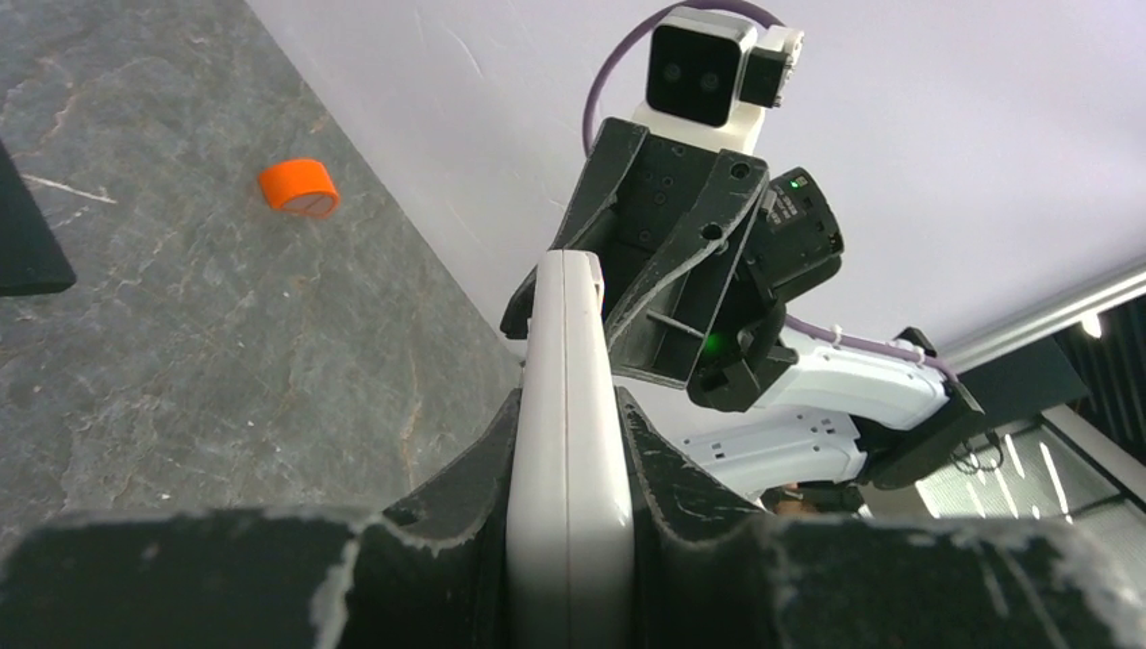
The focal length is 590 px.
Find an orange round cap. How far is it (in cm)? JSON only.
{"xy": [296, 183], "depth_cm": 48.9}
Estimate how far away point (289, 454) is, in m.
0.379
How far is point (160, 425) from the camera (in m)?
0.312
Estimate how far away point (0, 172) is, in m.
0.292
